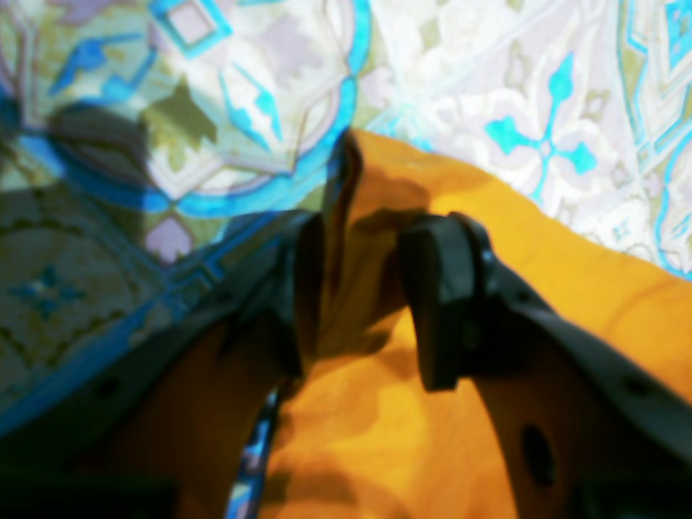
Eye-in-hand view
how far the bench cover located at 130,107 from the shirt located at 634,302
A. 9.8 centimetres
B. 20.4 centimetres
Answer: B.
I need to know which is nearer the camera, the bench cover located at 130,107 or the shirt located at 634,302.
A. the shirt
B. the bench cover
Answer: B.
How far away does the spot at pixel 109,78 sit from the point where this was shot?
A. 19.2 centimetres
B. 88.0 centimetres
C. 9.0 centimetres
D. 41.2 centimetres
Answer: C.
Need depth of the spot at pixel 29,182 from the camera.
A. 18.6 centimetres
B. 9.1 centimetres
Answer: B.
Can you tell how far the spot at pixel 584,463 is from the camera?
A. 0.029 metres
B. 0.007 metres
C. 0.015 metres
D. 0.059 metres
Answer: D.
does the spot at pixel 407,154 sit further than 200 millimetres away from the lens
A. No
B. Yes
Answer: A.
